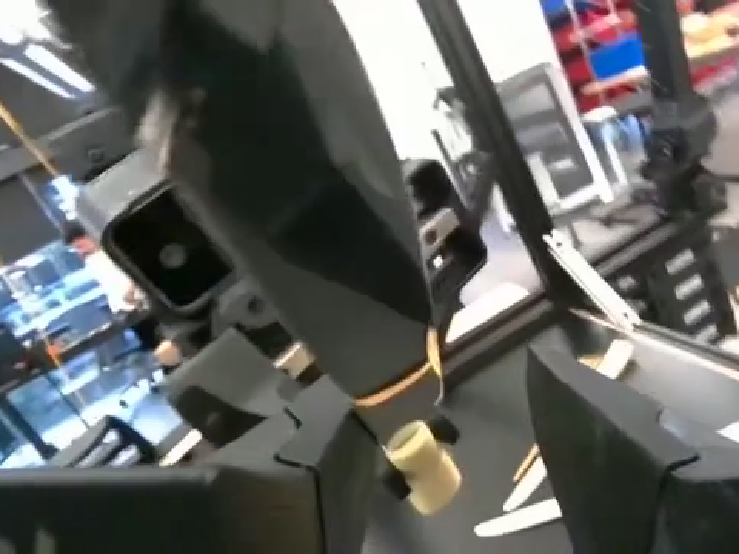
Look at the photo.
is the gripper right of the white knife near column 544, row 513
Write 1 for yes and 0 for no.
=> 0
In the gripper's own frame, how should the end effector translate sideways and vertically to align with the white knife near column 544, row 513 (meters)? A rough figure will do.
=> 0.09 m to the right; 0.25 m down
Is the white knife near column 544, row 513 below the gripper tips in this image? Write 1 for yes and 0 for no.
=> 1
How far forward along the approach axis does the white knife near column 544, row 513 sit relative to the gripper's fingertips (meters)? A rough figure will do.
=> 0.21 m
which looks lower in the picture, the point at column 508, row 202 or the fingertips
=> the fingertips
